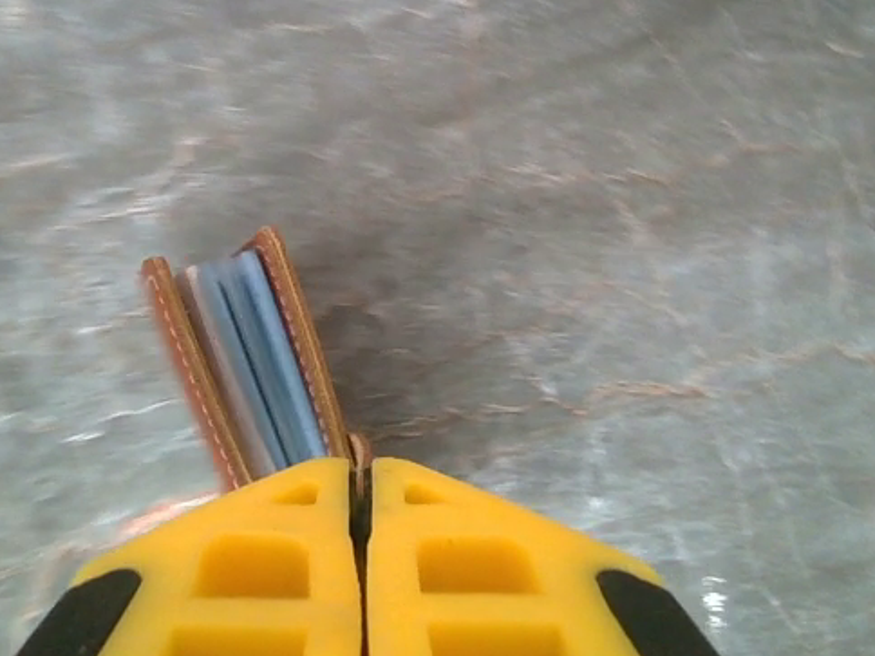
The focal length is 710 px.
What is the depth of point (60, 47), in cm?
20.7
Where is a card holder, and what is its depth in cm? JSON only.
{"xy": [235, 322], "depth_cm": 16.4}
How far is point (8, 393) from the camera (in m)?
0.209
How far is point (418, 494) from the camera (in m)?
0.080
